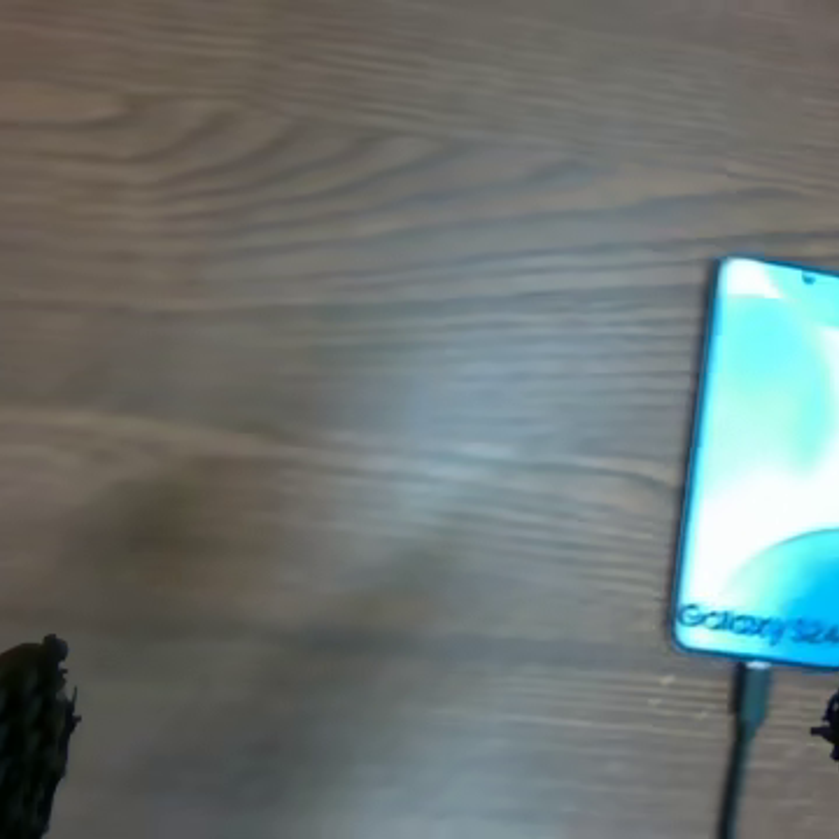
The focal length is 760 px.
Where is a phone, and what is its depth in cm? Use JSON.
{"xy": [788, 418], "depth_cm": 29.9}
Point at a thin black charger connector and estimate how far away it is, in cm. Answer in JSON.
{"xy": [751, 674], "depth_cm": 29.4}
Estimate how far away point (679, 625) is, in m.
0.29
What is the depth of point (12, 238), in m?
0.28
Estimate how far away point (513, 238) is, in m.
0.30
